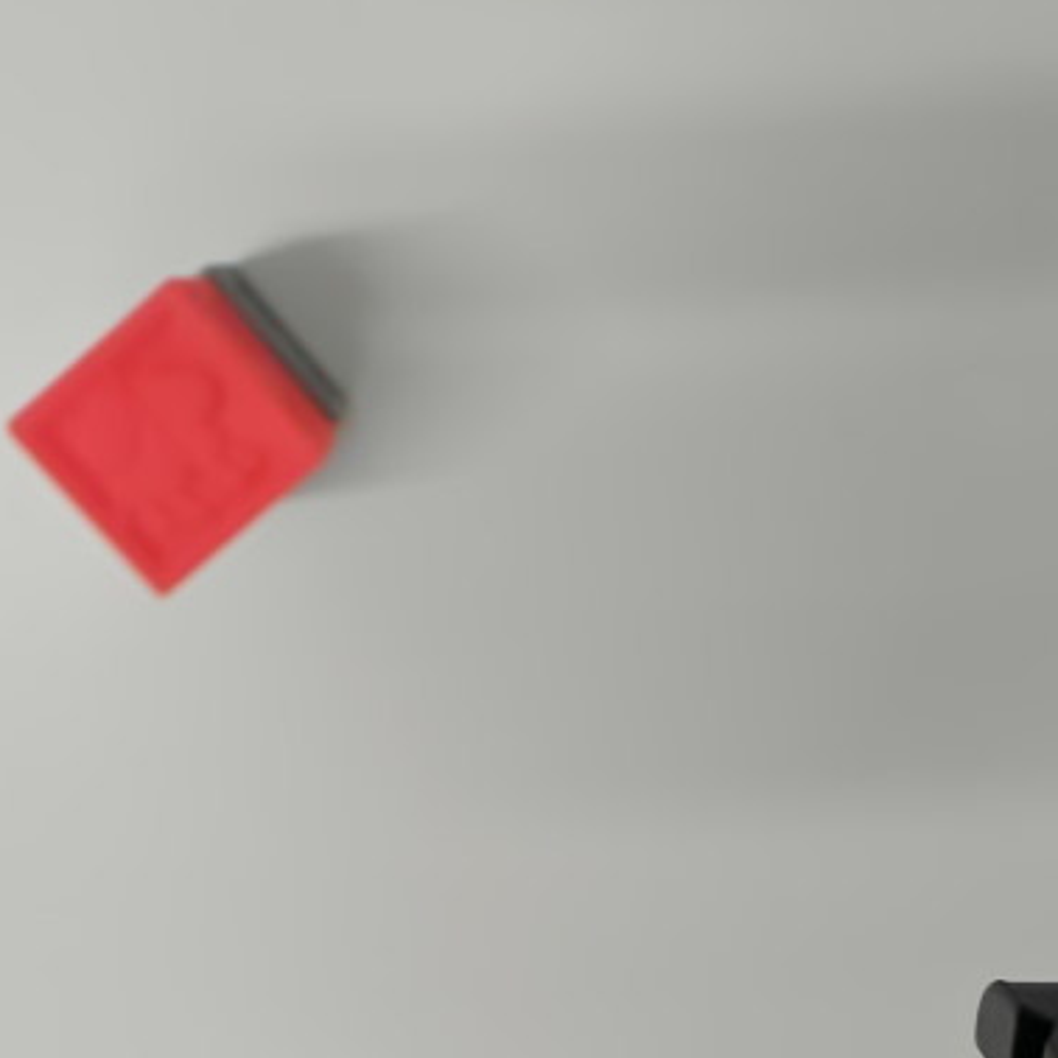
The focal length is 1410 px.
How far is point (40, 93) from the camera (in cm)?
41.6
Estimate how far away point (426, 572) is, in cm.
45.0
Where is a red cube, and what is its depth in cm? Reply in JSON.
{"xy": [197, 415], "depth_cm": 33.7}
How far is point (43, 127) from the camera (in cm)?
41.8
